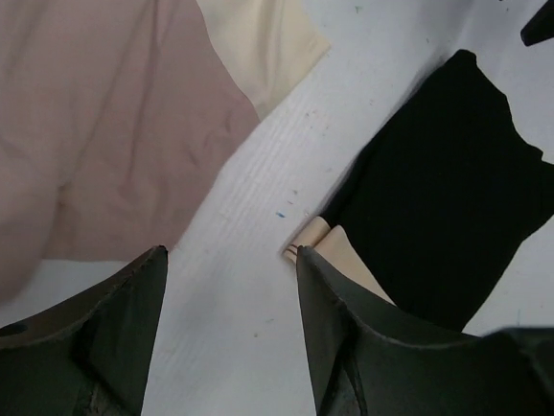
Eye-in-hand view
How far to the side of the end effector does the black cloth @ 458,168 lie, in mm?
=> Right: 176 millimetres
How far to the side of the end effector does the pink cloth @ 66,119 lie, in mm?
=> Left: 79 millimetres
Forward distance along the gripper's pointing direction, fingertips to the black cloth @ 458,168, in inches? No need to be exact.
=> 5 inches
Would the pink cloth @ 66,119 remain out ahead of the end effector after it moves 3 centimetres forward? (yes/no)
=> Yes
